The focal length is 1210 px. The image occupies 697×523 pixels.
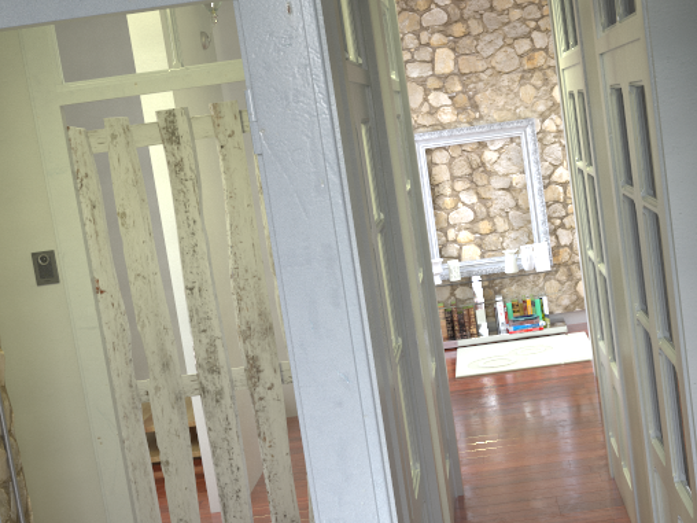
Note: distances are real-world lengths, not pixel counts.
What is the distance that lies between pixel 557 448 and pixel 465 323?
11.3 feet

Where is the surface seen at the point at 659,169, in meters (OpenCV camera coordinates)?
(0.80, -0.24, 3.08)

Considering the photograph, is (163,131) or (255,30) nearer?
(255,30)

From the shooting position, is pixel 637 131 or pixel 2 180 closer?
pixel 637 131

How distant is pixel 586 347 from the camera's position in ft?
30.3

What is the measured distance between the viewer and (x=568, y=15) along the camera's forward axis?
5.34 metres

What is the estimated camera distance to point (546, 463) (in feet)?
21.5

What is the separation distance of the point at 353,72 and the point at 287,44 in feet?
5.87

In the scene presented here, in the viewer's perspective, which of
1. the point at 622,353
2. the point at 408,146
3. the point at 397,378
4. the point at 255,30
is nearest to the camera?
the point at 255,30

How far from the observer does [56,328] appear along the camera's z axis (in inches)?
195

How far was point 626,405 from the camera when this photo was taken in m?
4.91

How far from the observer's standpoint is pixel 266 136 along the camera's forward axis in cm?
191

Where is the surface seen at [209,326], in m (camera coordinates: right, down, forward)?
(-0.55, 0.26, 4.92)

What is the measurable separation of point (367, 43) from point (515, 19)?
6097mm

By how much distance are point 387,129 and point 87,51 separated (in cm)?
459

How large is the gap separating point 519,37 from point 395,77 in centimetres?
443

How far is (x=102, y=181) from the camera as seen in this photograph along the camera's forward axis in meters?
8.50

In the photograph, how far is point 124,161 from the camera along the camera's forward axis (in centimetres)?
487

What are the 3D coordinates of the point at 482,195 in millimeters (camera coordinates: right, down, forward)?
(1137, -560, 10274)

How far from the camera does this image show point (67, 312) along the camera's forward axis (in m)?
4.94

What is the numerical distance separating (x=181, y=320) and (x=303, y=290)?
4.68 metres

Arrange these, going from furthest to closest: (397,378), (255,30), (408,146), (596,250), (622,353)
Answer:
(408,146) → (596,250) → (622,353) → (397,378) → (255,30)

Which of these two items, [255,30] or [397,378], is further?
[397,378]
